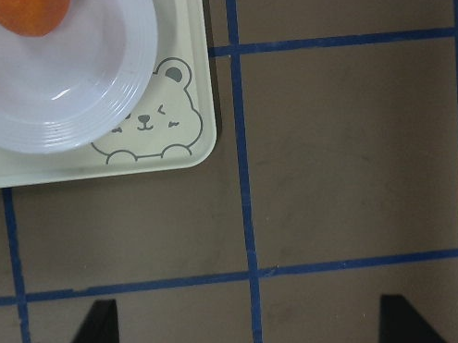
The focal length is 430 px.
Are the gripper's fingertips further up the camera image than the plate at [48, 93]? No.
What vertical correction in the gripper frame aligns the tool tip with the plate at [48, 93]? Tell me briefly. The gripper should go 91 millimetres up.
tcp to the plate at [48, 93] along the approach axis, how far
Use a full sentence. Measured along the approach axis, the fingertips are short of the plate at [48, 93] by 280 millimetres.
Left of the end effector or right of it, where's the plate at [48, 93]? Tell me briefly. The plate at [48, 93] lies to the gripper's left.
